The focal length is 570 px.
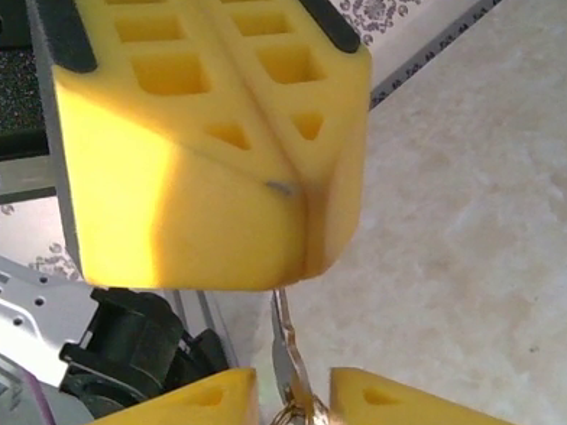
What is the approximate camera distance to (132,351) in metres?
0.405

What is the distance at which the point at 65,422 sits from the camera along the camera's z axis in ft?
2.081

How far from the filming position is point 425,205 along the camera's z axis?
51.7 centimetres

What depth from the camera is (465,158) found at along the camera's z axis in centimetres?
52.7

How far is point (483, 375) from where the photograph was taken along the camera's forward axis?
1.230ft

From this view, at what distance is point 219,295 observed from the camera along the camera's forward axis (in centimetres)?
61.9

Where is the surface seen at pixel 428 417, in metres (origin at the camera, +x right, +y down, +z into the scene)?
(0.019, 0.026, 0.074)

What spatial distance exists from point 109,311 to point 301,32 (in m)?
0.362

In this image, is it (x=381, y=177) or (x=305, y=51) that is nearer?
(x=305, y=51)

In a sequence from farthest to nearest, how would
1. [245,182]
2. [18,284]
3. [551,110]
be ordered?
[551,110] → [18,284] → [245,182]

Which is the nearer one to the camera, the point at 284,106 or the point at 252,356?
the point at 284,106

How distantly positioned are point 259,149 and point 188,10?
1.33 inches

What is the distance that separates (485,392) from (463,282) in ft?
0.302

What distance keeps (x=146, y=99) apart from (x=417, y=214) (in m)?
0.462

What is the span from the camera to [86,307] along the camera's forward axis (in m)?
0.410

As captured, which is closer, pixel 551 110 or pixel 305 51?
pixel 305 51

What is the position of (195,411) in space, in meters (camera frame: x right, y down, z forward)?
(-0.012, 0.026, 0.077)

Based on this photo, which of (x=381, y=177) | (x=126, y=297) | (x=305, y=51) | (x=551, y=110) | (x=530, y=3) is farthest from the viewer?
(x=530, y=3)

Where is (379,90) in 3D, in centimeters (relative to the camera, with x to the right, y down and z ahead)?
(13.0, -16.6, 76.3)

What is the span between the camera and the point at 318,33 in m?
0.096

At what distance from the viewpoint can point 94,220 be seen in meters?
0.082

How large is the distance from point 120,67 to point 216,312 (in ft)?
1.772

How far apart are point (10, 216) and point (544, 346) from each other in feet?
1.962
